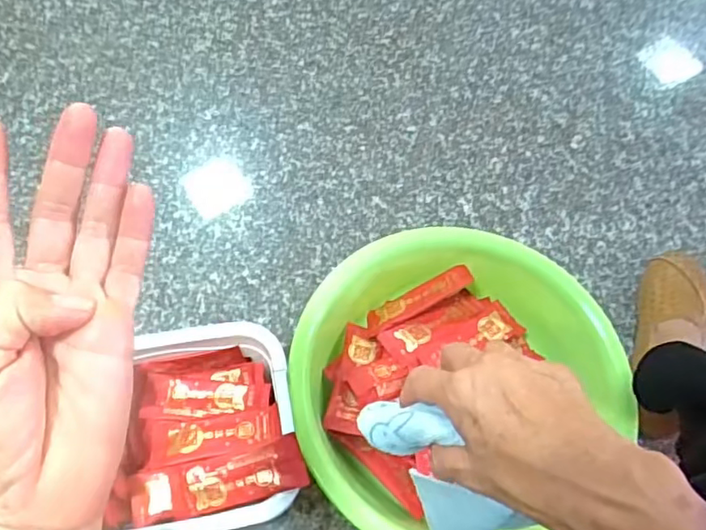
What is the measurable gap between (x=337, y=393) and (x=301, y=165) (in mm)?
324

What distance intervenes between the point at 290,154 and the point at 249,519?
46.7 centimetres

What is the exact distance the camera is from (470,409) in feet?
0.983

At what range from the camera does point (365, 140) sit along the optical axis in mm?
798

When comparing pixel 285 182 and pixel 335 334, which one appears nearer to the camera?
pixel 335 334

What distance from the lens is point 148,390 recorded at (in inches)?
23.47

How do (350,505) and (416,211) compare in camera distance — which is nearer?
(350,505)

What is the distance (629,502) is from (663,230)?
0.597m

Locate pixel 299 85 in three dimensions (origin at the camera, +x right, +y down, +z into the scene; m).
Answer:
(-0.079, -0.259, 0.827)

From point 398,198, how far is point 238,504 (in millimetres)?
429

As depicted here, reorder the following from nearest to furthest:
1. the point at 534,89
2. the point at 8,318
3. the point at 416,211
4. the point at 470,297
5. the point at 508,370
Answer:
the point at 8,318
the point at 508,370
the point at 470,297
the point at 416,211
the point at 534,89

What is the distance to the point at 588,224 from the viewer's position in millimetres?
761

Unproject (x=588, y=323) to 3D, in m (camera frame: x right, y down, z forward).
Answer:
(0.238, 0.060, 0.606)

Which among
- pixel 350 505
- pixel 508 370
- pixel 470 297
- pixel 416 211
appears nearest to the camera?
pixel 508 370

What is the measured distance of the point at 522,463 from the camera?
271 millimetres

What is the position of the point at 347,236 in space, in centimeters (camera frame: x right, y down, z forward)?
(-0.8, -3.7, 74.7)

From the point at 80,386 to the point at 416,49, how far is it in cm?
76.1

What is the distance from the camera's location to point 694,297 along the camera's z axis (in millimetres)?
674

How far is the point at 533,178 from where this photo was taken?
2.577 ft

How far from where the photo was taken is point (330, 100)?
820 millimetres

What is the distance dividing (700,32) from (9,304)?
996 millimetres

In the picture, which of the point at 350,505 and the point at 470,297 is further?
the point at 470,297

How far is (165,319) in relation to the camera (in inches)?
27.12
